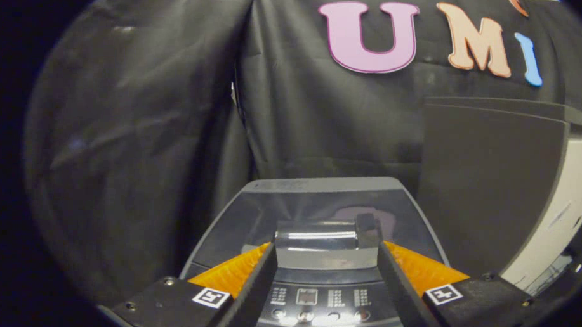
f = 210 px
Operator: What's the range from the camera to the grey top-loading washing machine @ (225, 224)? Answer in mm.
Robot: approx. 378 millimeters
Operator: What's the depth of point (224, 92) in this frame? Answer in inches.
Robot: approx. 20.9 inches
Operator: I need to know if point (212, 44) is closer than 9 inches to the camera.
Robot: no
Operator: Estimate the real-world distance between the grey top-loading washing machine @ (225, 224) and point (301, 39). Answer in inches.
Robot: approx. 23.6 inches
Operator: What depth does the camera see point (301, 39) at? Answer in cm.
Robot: approx. 52.5 centimeters
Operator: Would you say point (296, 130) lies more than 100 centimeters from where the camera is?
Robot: no
